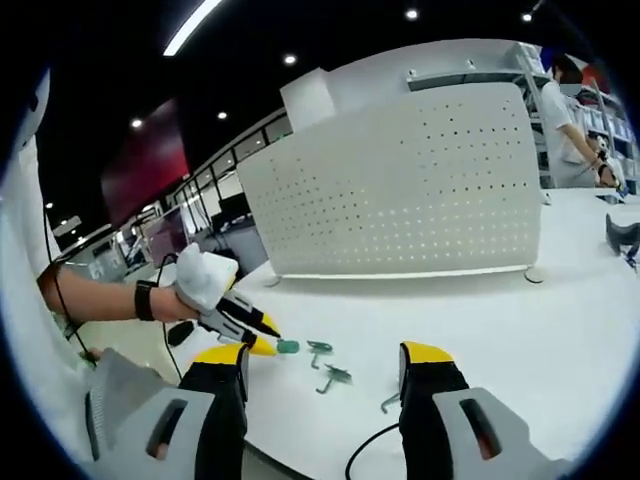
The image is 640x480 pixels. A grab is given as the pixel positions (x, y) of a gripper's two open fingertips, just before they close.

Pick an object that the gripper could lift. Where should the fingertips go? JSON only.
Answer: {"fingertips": [[313, 358], [326, 339]]}

